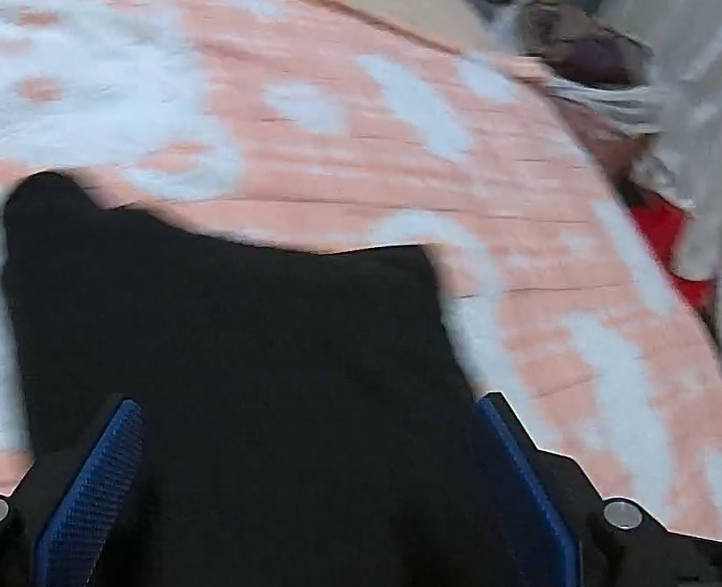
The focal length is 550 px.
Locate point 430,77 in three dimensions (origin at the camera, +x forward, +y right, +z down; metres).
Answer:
(0.519, 0.073, -0.216)

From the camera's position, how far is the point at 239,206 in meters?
0.296

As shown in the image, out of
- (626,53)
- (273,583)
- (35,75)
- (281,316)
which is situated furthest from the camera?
(626,53)

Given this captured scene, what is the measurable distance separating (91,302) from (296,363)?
0.267ft

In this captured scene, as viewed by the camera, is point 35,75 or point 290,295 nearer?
point 290,295

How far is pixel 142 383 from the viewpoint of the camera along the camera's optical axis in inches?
6.96

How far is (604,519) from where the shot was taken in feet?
0.240

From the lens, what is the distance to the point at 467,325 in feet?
1.076

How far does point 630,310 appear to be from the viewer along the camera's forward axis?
17.29 inches

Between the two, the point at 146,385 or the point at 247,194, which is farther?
the point at 247,194

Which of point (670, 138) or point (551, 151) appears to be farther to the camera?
point (670, 138)

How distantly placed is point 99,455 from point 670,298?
553 millimetres

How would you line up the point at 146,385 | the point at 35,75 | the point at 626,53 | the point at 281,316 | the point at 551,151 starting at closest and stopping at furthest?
the point at 146,385 → the point at 281,316 → the point at 35,75 → the point at 551,151 → the point at 626,53

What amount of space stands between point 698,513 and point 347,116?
0.421 m

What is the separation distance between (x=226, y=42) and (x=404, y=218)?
0.653 ft

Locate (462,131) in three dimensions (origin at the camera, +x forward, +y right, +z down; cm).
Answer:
(47.8, 9.4, -14.6)

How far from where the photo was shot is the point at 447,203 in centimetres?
39.4

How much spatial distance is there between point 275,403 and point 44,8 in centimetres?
33.1

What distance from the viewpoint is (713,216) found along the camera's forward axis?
4.241 ft

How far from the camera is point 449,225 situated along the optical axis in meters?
0.378

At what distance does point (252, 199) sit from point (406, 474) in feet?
0.592

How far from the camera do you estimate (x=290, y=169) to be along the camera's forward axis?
0.334 metres

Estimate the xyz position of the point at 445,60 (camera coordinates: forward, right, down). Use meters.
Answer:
(0.568, 0.099, -0.257)
